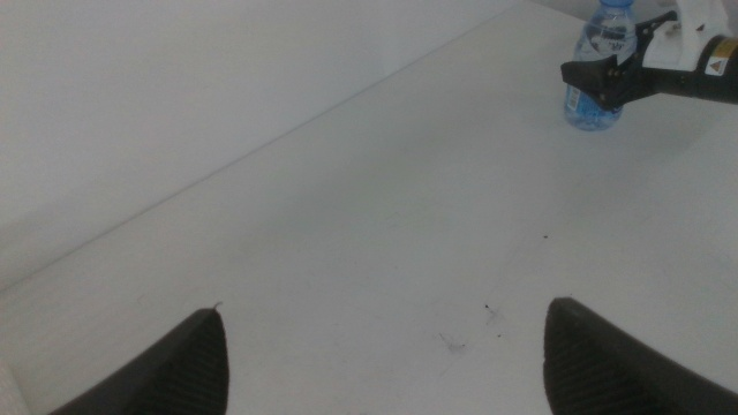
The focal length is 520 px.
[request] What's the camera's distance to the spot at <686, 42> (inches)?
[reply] about 18.7 inches
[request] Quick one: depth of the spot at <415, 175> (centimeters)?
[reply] about 60.2 centimeters
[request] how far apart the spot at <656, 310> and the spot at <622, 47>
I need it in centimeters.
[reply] about 26.3 centimeters
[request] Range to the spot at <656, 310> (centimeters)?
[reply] about 45.0 centimeters
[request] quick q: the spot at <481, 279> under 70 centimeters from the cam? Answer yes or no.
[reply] yes
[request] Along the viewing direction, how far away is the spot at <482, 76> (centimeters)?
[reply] about 71.3 centimeters
